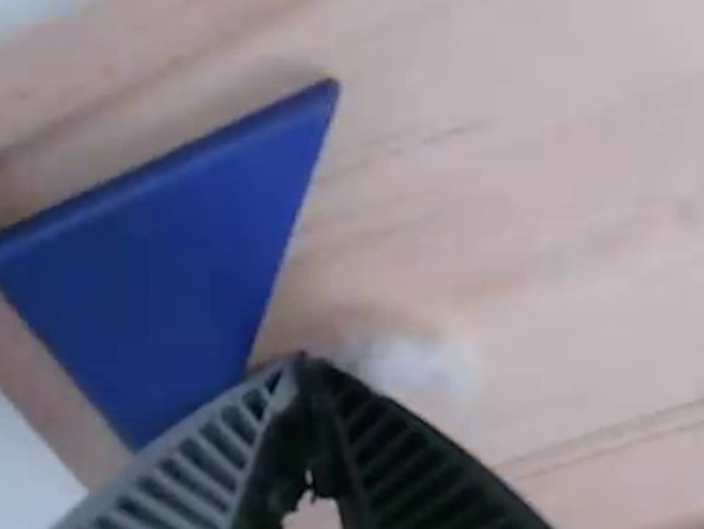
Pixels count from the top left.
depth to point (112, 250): 11.1cm
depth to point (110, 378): 12.2cm
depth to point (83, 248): 11.1cm
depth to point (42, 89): 9.9cm
